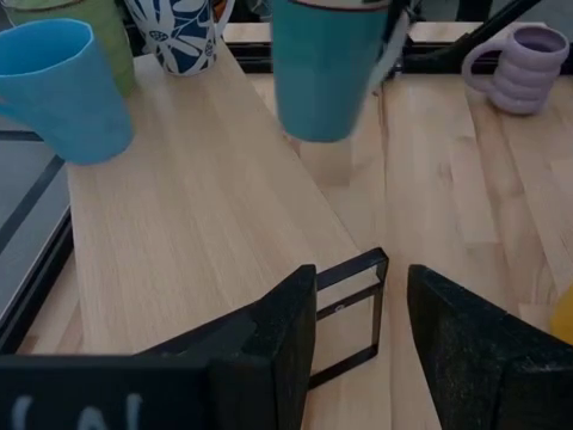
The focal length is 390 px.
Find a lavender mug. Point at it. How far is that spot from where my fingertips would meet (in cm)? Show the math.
Where the fingertips would meet: at (369, 286), depth ≈ 11.0 cm
Lavender mug: at (534, 49), depth ≈ 56.3 cm
Ahead = object depth - fingertip depth = 56.3 - 11.0 = 45.3 cm
Right of the fingertips ≈ 28.5 cm
Down from the fingertips ≈ -26.7 cm
Distance = √(ahead² + right² + down²) = √(45.3² + 28.5² + (-26.7)²) = 59.8 cm
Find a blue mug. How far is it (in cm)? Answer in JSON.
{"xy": [63, 72], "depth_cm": 28.7}
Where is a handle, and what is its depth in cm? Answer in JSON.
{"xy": [482, 85], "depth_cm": 60.7}
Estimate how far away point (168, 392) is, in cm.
3.5
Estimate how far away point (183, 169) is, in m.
0.33
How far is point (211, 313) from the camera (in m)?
0.25
